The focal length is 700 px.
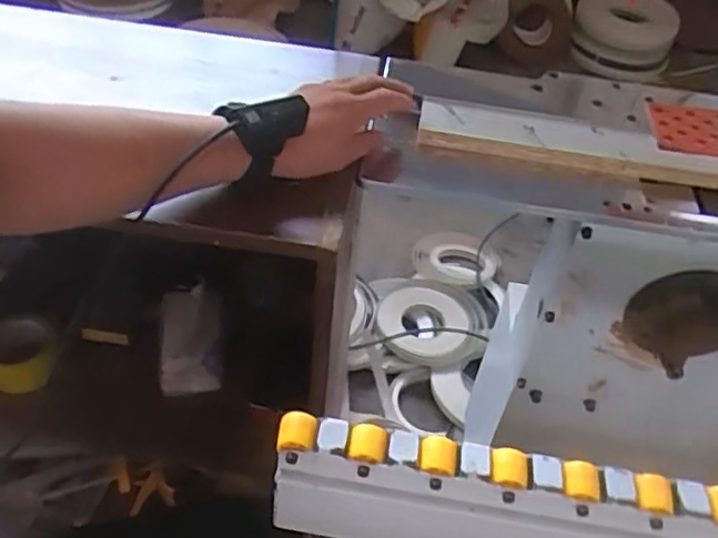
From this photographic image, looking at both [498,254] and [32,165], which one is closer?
[32,165]

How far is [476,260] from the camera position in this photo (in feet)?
6.236

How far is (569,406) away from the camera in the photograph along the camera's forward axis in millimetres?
949

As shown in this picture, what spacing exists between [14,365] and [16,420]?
0.158 meters

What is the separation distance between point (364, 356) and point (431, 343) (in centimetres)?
15.5

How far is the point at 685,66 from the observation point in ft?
8.409

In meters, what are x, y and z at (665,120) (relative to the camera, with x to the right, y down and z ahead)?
(0.315, -0.153, 0.725)

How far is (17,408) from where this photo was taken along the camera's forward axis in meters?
1.067

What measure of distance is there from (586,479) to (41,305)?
894 mm

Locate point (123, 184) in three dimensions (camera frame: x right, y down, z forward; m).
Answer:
(-0.197, -0.071, 0.588)

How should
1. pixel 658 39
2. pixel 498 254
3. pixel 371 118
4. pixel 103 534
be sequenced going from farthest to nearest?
pixel 658 39, pixel 498 254, pixel 103 534, pixel 371 118

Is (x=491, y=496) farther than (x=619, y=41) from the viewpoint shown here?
No

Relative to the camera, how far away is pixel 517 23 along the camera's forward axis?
8.881 feet

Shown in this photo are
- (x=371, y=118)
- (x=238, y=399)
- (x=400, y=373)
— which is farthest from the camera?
(x=400, y=373)

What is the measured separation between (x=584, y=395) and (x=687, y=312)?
0.211m

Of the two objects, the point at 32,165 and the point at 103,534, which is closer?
the point at 32,165

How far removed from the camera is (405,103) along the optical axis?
2.459 feet

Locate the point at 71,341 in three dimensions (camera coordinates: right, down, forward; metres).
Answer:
(-0.432, 0.108, 1.054)

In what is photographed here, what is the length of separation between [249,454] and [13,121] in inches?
24.54

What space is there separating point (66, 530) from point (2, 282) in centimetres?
46.9

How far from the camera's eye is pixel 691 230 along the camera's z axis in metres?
0.721

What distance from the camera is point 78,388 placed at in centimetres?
104.2

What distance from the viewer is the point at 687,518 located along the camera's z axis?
48.4 cm
